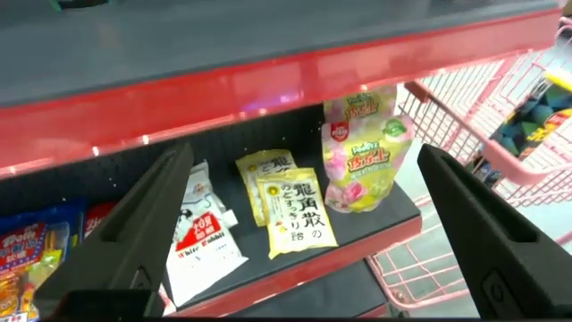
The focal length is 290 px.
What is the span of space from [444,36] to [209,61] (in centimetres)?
21.3

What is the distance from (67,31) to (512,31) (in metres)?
0.427

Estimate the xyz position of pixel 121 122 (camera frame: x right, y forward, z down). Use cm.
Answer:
(-11.3, 20.2, -3.1)

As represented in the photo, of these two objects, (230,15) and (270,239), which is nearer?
(230,15)

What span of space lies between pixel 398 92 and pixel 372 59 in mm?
443

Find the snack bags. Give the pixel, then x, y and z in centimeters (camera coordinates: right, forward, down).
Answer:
[295, 206], at (2.0, 59.5, 7.9)

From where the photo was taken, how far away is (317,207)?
23.54 inches

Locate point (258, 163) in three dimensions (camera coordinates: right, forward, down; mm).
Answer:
(-62, 680, -9)

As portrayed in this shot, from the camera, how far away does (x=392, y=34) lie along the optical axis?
24.9 centimetres

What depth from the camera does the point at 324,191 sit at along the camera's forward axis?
64.1cm

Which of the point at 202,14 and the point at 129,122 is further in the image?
the point at 202,14

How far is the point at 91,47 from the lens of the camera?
23.3 centimetres

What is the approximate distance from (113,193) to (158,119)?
0.516 m

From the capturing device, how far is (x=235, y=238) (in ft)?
1.881

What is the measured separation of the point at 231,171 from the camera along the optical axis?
0.689 m

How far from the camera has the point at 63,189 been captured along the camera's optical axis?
1.893 feet

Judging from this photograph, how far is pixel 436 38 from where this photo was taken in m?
0.265

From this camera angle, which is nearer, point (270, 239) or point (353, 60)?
point (353, 60)
